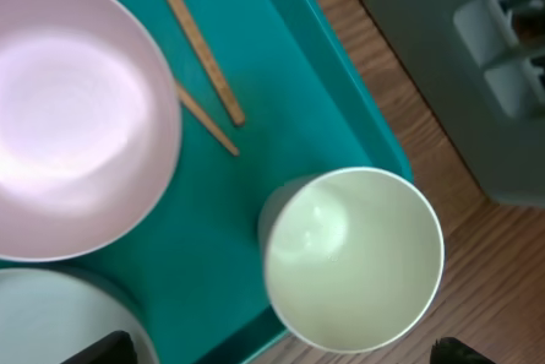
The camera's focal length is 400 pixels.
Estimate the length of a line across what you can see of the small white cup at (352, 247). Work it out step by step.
True size ≈ 7.6 cm
Edge pixels: (341, 169), (367, 351)
Size in pixels = sqrt((367 - 341)^2 + (351 - 169)^2) = 184 px
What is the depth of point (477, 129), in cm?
22.8
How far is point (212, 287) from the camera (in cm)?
23.7
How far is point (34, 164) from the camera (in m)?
0.201
